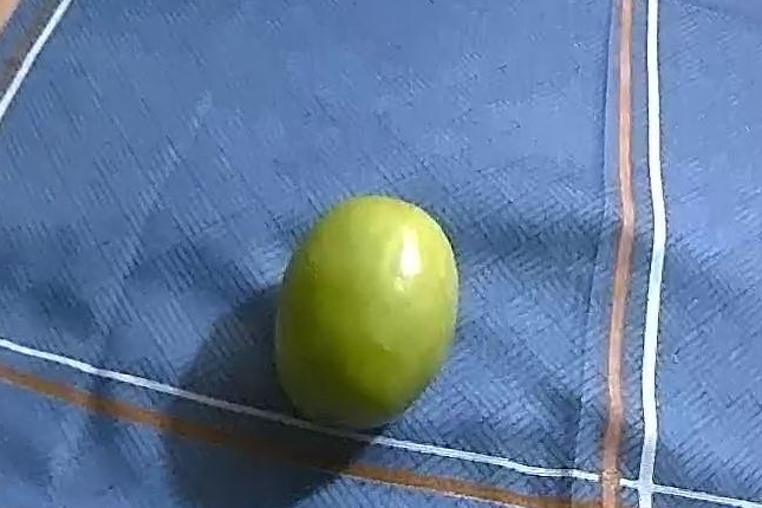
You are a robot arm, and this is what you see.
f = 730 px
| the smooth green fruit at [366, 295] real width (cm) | 3.7 |
